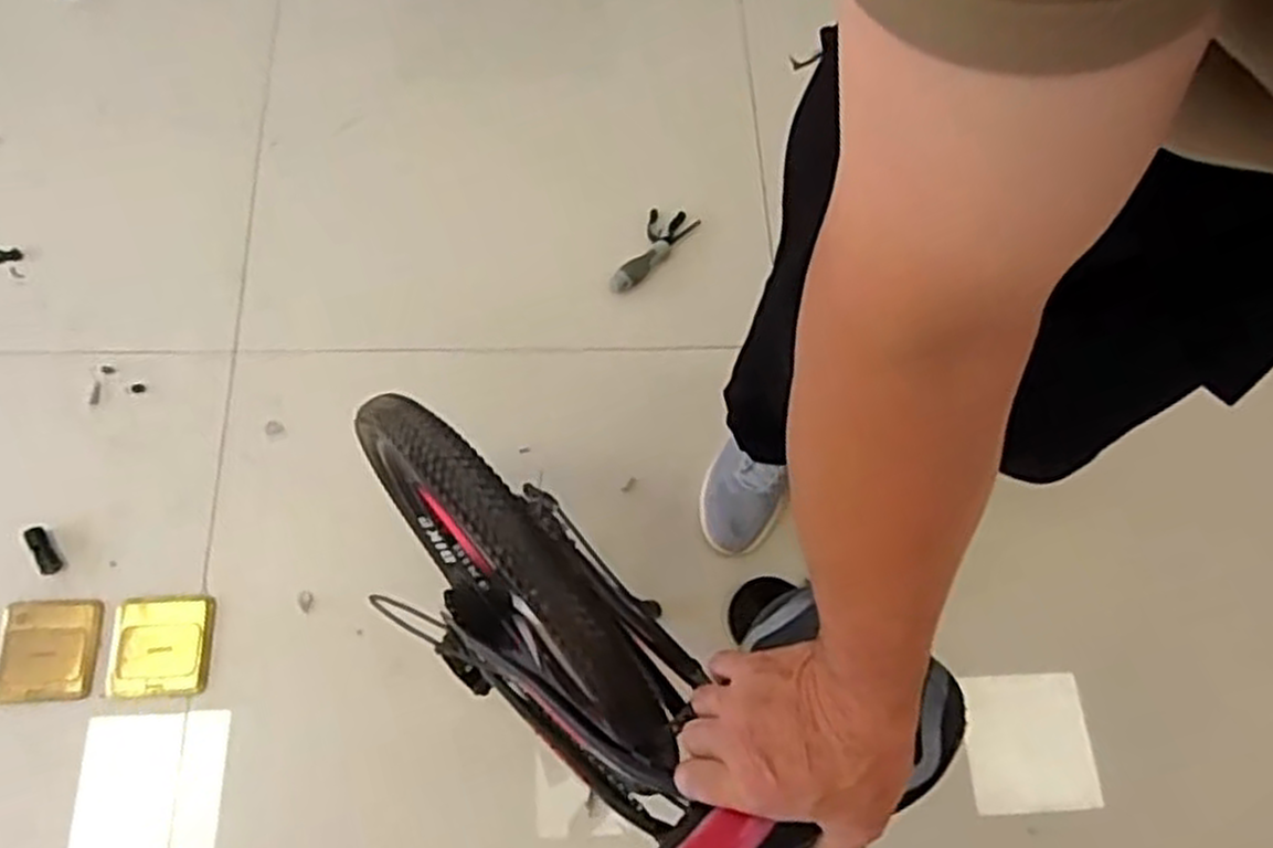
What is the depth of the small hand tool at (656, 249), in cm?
136.7
